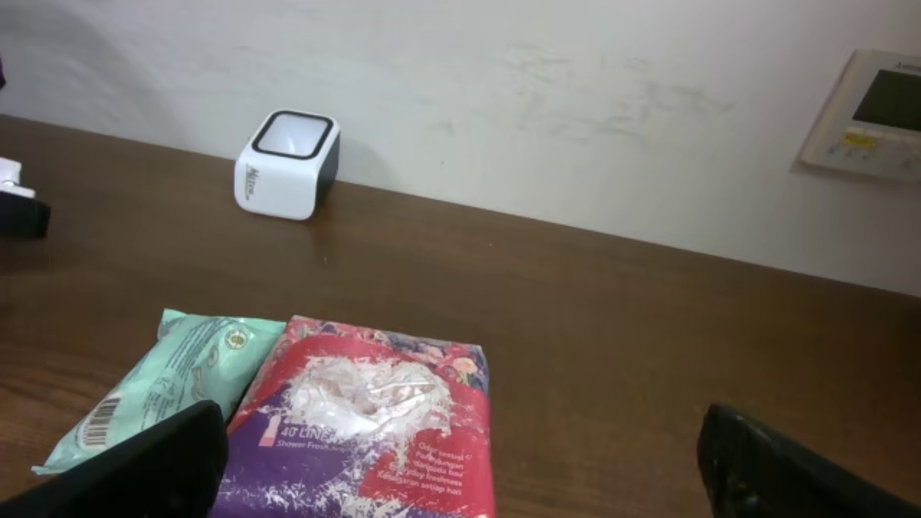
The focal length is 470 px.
[request] Is the mint-green packet near (x=206, y=357) left or right of the robot hand?
A) left
B) right
[reply] A) left
[request] Robot, how far forward along the gripper's pointing direction is the mint-green packet near (x=206, y=357) from your fingertips?
A) 7.1 cm
B) 15.1 cm
[reply] B) 15.1 cm
[request] Side offset from my fingertips to the barcode near (x=101, y=417)?
A) right by 18.0 cm
B) left by 18.0 cm
[reply] B) left by 18.0 cm
[request] How far forward of the tool tip is the barcode near (x=101, y=417), along the tool axis?
A) 5.0 cm
B) 47.2 cm
C) 22.3 cm
D) 10.5 cm
[reply] D) 10.5 cm
